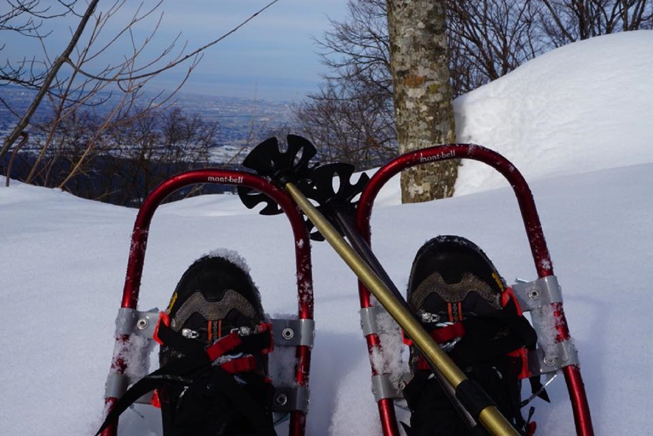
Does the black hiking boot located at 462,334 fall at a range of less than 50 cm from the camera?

no

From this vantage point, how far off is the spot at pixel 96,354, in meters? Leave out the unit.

1.124

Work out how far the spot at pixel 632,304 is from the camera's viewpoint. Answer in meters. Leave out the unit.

1.156

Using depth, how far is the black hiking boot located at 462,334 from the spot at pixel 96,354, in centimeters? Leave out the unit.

47.7

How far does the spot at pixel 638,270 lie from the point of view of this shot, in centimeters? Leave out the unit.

126.1

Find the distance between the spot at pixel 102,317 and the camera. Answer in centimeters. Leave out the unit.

123.1

